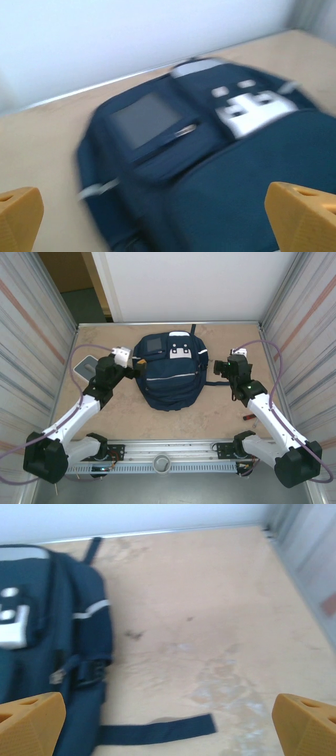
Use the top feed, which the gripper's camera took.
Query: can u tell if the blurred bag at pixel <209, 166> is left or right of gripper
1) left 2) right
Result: 2)
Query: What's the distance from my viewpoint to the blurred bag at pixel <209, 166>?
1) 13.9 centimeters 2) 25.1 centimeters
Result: 2)
